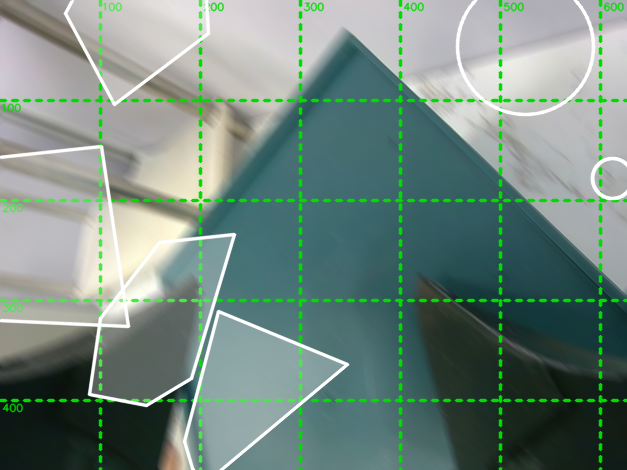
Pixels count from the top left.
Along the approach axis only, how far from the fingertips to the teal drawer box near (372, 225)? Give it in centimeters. 4.1 centimetres
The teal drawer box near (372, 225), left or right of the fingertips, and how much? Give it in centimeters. right 3.1 centimetres
